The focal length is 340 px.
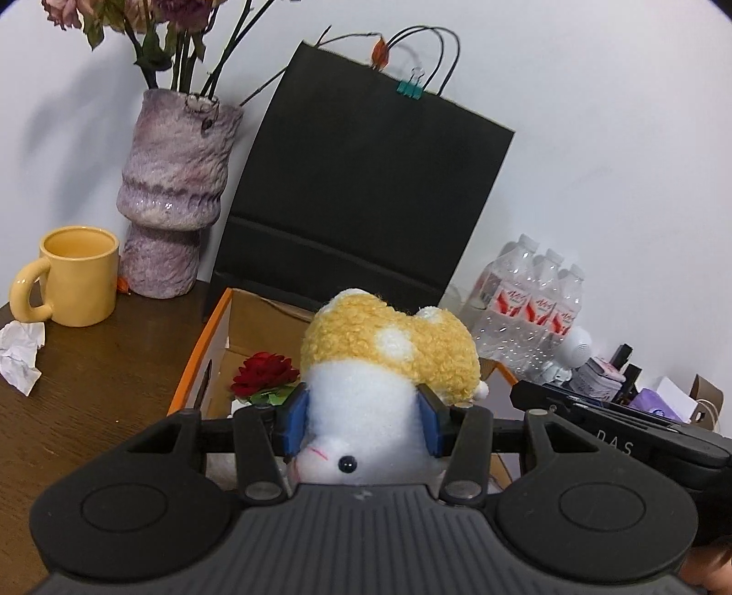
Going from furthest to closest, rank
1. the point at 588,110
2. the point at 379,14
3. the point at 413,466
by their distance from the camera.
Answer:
the point at 588,110 > the point at 379,14 > the point at 413,466

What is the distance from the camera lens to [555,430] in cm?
8.2

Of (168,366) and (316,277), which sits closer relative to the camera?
(168,366)

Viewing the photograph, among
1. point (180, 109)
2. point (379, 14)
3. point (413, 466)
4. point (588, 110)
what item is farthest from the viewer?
point (588, 110)

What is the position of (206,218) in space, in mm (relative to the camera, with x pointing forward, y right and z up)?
(344, -177, 99)

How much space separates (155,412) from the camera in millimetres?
229

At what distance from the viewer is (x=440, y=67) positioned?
0.37m

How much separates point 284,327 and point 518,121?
0.43 metres

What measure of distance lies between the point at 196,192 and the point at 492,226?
407 millimetres

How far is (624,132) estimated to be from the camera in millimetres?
419

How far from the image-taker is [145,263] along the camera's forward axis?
0.34 m

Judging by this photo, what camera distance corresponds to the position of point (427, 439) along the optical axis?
11.2cm

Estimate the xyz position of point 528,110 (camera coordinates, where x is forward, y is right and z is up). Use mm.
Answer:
(405, 243, 292)

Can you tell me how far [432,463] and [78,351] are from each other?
0.31 metres

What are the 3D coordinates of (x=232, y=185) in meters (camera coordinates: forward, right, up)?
(0.399, -0.171, 0.157)

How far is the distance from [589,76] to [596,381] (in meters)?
0.57

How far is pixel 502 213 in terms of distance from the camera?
476 mm

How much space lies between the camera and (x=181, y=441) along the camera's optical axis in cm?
7.3

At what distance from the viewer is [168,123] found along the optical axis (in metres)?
0.26

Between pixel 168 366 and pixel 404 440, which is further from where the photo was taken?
pixel 168 366

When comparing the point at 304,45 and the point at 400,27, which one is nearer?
the point at 304,45

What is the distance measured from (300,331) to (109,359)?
0.639 feet

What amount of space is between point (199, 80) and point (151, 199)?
20.0 cm
